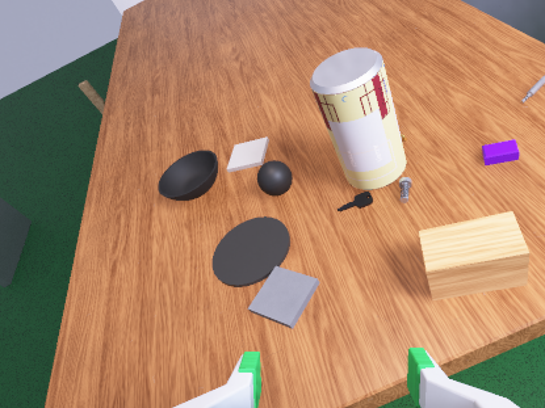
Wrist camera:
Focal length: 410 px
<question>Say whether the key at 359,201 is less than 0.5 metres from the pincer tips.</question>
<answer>yep</answer>
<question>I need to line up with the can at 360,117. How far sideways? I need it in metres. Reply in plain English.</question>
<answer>The lateral offset of the can at 360,117 from the gripper fingertips is 0.035 metres to the right.</answer>
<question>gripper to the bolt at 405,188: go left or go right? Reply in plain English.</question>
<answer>The bolt at 405,188 is positioned to the gripper's right.</answer>
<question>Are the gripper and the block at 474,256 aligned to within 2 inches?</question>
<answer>nope</answer>
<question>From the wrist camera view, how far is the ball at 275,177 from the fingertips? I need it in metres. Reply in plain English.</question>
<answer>The ball at 275,177 is located 0.301 metres from the end effector's fingertips.</answer>
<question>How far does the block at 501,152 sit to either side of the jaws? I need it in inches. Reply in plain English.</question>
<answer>The lateral shift required before the jaws line up with the block at 501,152 is 6.7 inches to the right.</answer>
